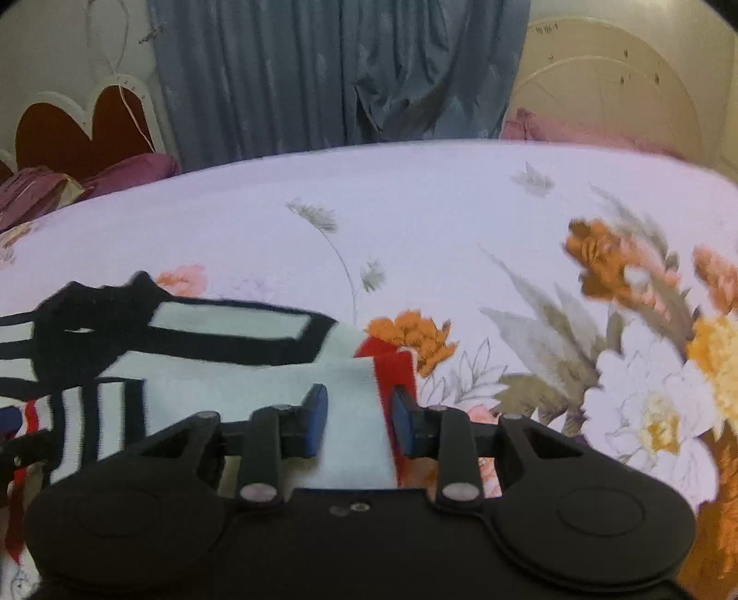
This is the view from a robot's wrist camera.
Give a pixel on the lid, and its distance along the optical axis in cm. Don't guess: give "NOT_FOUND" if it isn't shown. NOT_FOUND
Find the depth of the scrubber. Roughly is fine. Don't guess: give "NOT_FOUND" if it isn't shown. NOT_FOUND
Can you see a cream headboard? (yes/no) yes
